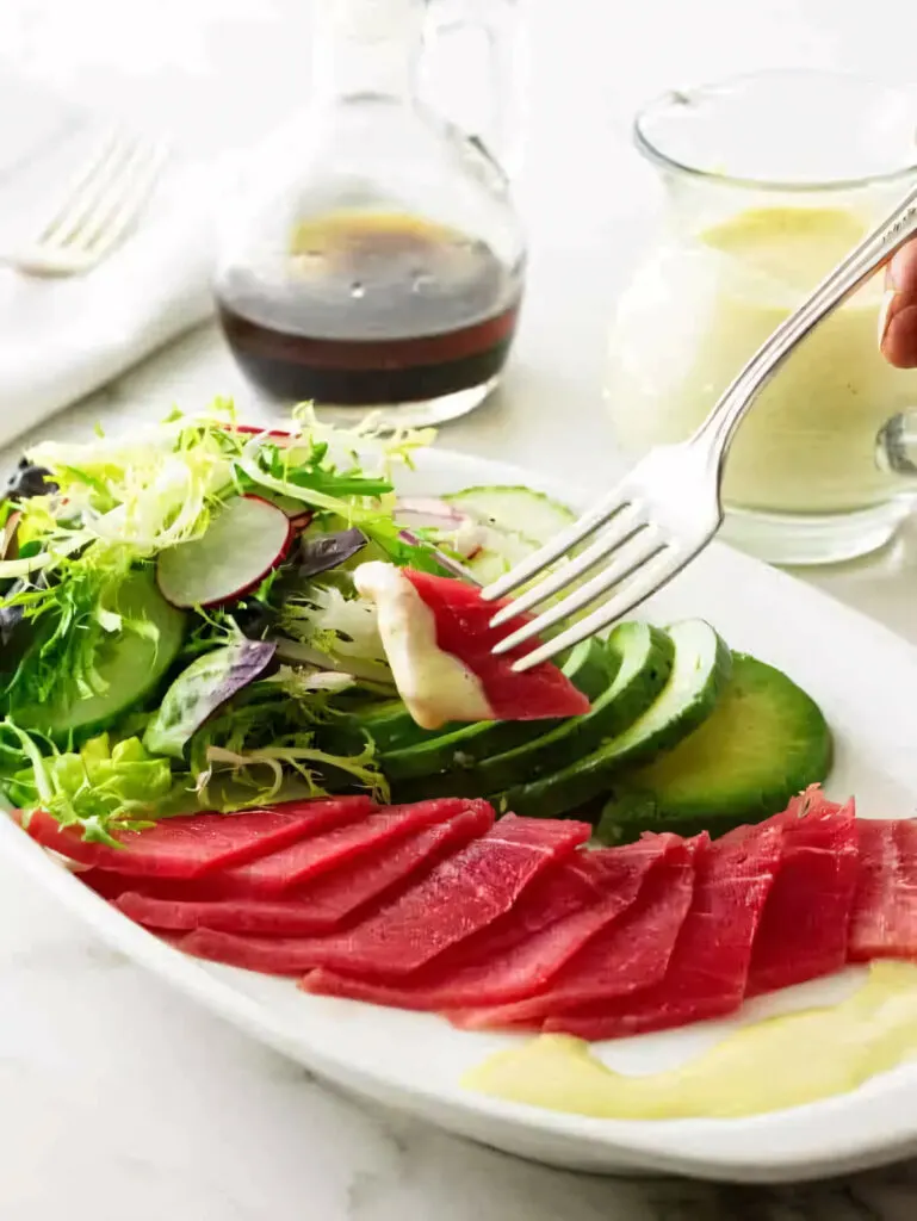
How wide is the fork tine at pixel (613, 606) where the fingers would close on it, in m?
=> 0.004 m
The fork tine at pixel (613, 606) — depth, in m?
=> 0.498 m
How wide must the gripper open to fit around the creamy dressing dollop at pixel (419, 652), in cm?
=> 1.1 cm
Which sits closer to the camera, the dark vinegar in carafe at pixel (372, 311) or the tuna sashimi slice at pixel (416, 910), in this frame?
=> the tuna sashimi slice
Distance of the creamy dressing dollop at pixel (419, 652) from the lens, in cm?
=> 48.8 cm
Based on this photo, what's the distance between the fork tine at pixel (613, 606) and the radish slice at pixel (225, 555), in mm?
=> 88 mm
